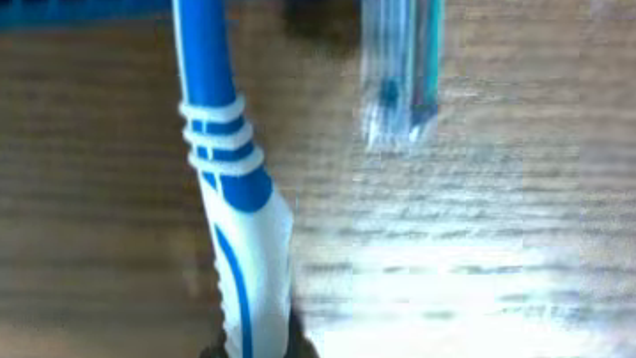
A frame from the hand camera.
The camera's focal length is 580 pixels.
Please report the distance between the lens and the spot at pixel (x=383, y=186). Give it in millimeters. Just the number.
91
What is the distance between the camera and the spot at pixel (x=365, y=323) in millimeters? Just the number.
99
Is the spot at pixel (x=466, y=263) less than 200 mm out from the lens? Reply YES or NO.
YES.
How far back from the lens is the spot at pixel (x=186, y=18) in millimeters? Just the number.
69
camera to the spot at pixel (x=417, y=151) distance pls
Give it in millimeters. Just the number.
90
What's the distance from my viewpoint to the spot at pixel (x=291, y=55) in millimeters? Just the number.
82
